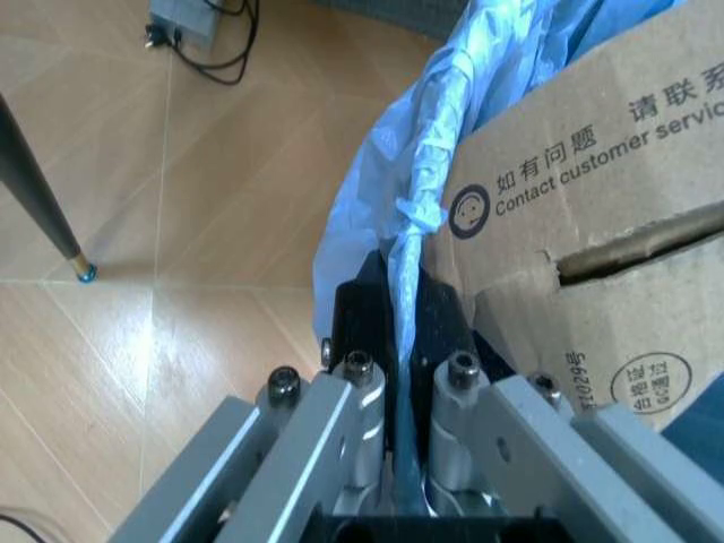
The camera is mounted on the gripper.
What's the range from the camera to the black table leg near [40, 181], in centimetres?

Around 48.5 cm.

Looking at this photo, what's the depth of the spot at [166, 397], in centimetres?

Around 74.2 cm.

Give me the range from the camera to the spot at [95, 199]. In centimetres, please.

Around 76.4 cm.

